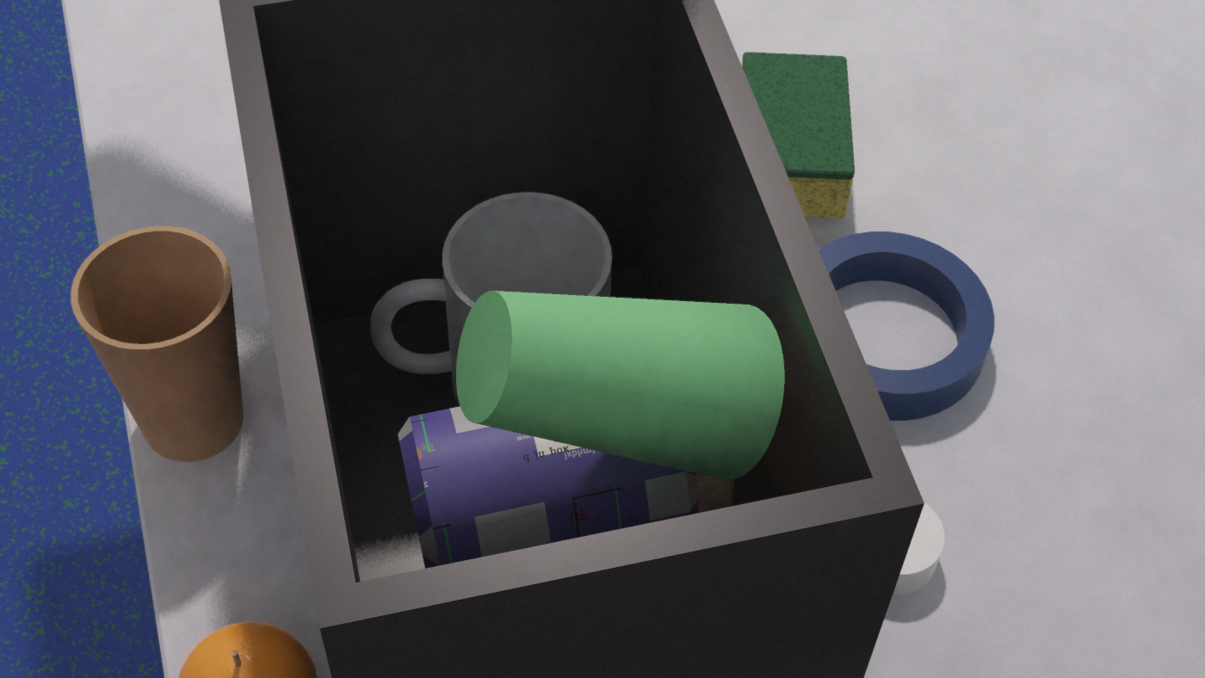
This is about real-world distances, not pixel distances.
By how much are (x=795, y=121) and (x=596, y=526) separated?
1.065 ft

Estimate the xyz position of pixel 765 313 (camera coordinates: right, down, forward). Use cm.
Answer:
(6.4, -1.0, 65.0)

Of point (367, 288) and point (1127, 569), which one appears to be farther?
point (367, 288)

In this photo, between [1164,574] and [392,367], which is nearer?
[1164,574]

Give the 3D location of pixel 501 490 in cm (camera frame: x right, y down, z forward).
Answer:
(-4.0, 5.9, 65.2)

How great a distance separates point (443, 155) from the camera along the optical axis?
781 millimetres

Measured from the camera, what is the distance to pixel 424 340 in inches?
33.57

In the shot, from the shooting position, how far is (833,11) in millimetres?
1012

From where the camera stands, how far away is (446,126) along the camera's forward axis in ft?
2.512

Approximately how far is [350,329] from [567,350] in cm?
30.0

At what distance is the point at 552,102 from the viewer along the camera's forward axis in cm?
77.0

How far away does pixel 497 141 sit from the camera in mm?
782

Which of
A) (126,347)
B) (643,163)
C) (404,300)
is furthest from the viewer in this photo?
(643,163)

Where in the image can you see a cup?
(626, 377)

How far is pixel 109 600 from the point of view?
1428mm

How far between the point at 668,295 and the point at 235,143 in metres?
0.278

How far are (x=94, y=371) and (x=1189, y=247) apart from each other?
3.422ft

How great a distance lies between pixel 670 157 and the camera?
764mm
